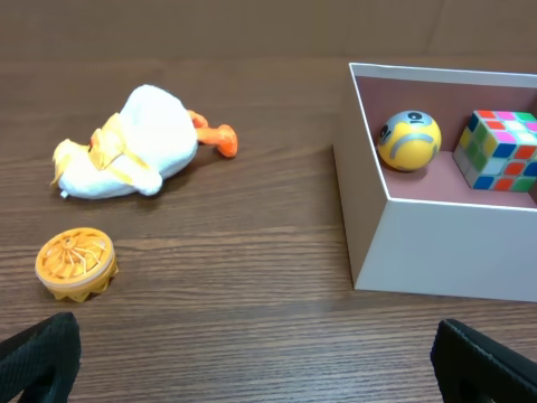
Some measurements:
### The colourful puzzle cube at (x=507, y=149) within 30 inches of the fingers' ends?
Yes

### How far away does the duck at (x=141, y=149) sit from the point where this was shot?
11.9 inches

### What lateral correction lines the TCP up with the duck at (x=141, y=149)?
3.8 inches left

### Align with the round toy at (x=410, y=136): left or right?
Right

